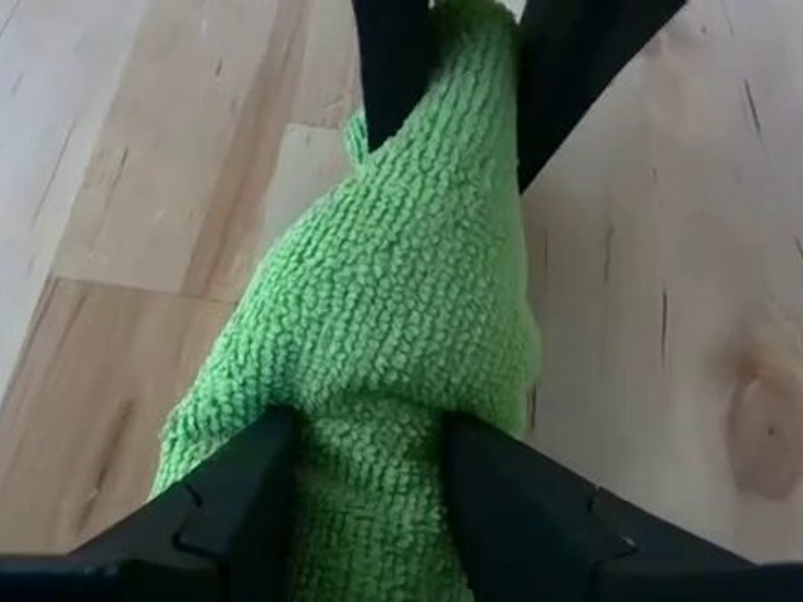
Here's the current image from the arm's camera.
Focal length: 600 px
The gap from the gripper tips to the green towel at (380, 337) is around 2.1 centimeters.
